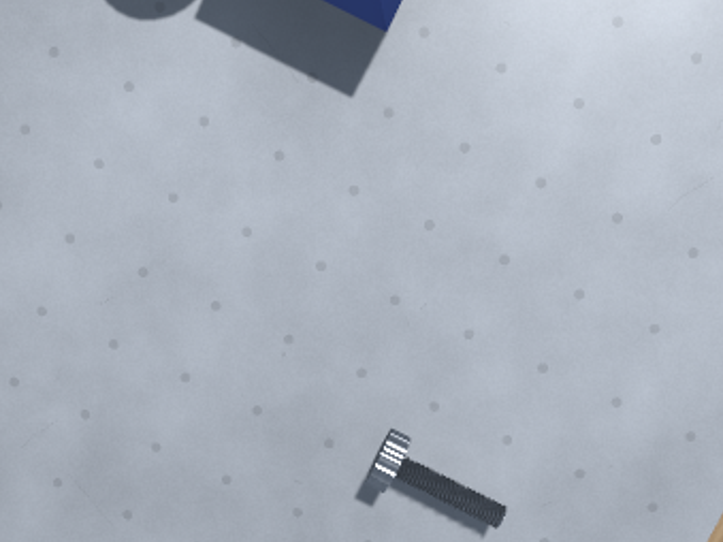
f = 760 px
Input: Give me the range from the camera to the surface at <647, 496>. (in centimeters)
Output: It's 23.3 centimeters away.
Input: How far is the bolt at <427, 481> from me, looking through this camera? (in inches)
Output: It's roughly 8.9 inches from the lens.
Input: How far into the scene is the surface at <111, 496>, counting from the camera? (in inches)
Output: About 9.8 inches from the camera.
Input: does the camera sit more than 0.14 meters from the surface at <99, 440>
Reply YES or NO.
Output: YES
